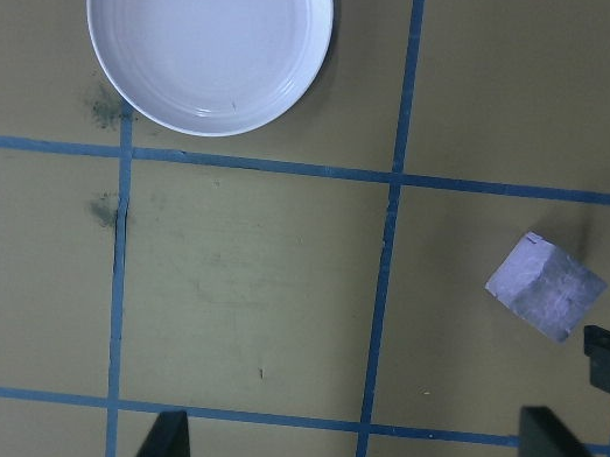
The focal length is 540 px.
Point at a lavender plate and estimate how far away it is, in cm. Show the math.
Pixel: (211, 37)
Endpoints: (91, 41), (329, 41)
Size in pixels = 329 - 91 = 238 px
Actual size ≈ 19.3 cm
Distance = focal length * actual size / size in pixels = 540 * 19.3 / 238 = 43.8 cm
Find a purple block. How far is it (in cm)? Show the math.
Pixel: (545, 285)
Endpoints: (507, 257), (583, 316)
Size in pixels = sqrt((583 - 507)^2 + (316 - 257)^2) = 96 px
Actual size ≈ 7.8 cm
Distance = focal length * actual size / size in pixels = 540 * 7.8 / 96 = 43.9 cm
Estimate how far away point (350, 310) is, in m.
0.50
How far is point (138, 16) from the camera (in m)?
0.45
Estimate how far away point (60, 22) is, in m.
0.46
